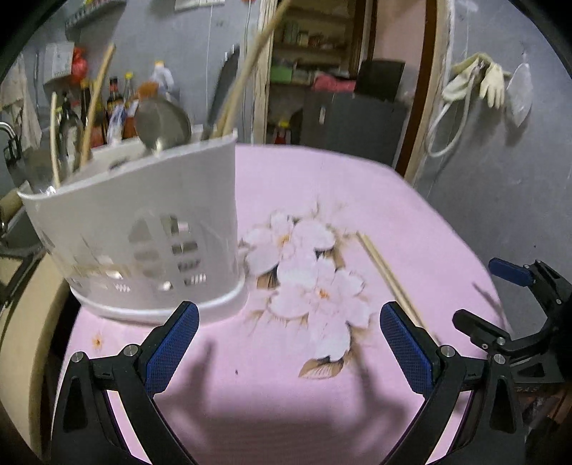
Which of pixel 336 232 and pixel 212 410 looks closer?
pixel 212 410

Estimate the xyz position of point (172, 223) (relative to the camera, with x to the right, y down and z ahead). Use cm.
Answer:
(-5.7, -0.9, 9.8)

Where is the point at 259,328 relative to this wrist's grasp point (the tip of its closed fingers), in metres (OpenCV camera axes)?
(-0.021, 0.031, 0.024)

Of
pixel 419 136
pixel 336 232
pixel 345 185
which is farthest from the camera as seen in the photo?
pixel 419 136

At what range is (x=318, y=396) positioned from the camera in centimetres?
11.7

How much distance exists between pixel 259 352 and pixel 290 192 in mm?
220

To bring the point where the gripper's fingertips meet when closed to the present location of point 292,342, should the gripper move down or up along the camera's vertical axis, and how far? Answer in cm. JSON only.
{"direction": "down", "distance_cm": 3.9}

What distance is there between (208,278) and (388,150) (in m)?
1.369

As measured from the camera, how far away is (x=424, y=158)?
0.804 metres

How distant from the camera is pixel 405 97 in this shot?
92.8cm

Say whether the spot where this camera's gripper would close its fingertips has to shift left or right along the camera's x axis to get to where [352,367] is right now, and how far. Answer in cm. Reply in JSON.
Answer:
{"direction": "right", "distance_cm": 4.8}

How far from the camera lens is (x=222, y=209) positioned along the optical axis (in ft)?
0.375

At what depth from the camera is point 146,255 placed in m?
0.103

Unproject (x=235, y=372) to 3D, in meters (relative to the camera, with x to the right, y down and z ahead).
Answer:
(-0.035, 0.089, 0.127)

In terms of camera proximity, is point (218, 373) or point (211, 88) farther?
point (211, 88)

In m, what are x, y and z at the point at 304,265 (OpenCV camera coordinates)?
(0.016, 0.023, 0.205)

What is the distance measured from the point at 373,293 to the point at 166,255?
17.4 cm

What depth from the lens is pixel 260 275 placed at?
194mm

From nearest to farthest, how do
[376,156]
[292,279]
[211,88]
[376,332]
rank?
[376,332] → [292,279] → [211,88] → [376,156]

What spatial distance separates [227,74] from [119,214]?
0.305ft

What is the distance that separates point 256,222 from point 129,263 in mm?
161

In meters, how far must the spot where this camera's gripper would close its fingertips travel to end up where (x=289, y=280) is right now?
0.060

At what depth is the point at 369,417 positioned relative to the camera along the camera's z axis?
105 millimetres

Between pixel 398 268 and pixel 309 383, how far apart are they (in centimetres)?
15.4

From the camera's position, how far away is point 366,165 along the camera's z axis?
43.0cm

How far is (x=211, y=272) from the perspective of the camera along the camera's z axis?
133 millimetres

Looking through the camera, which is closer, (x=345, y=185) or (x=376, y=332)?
(x=376, y=332)
